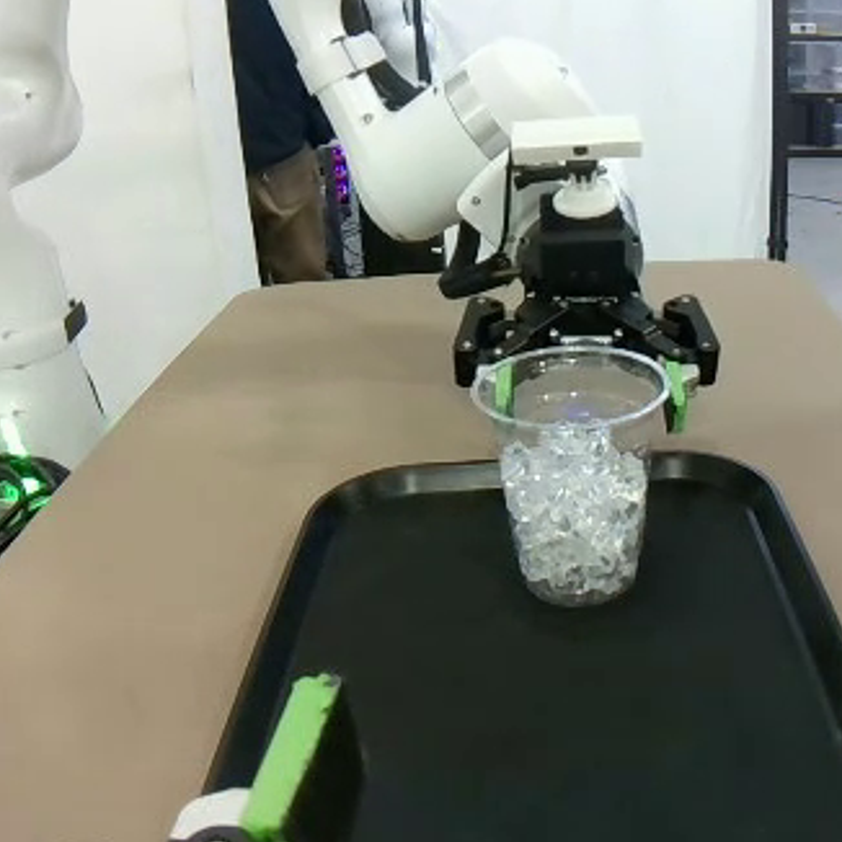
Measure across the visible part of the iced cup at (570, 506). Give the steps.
True span ≈ 12.2 cm
Opposite edges: (570, 347), (570, 603)
Span in pixels = 603 - 347 = 256 px
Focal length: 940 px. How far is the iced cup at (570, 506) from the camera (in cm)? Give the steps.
Distance from the camera = focal length * true span / span in pixels = 940 * 12.2 / 256 = 44.8 cm
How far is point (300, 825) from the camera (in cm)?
11.0
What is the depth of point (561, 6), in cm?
236.5
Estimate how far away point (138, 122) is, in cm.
177.5
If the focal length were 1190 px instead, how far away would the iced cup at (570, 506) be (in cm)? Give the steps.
Distance from the camera = focal length * true span / span in pixels = 1190 * 12.2 / 256 = 56.7 cm
